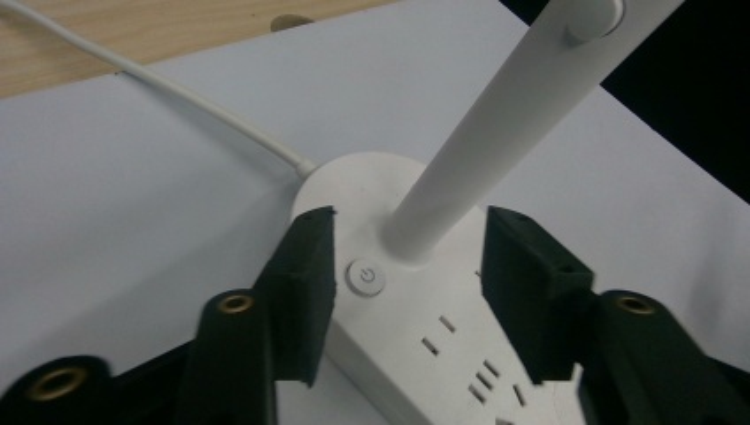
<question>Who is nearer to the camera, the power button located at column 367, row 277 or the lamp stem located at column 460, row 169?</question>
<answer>the lamp stem</answer>
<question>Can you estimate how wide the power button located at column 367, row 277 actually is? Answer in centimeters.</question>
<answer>approx. 1.5 cm</answer>
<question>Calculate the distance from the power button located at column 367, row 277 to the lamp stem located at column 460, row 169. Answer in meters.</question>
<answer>approx. 0.058 m</answer>
